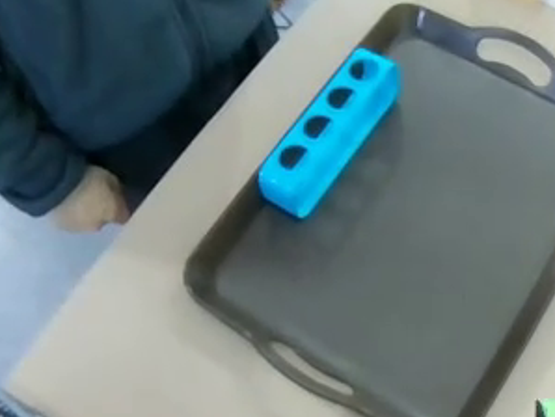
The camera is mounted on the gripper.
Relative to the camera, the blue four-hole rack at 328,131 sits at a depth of 60.3 centimetres.
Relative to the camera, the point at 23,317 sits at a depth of 163.9 centimetres.
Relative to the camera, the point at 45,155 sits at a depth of 66.2 centimetres.
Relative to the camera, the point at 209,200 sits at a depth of 65.4 centimetres.
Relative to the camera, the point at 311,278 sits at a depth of 60.1 centimetres.
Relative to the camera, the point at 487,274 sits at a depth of 58.0 centimetres.
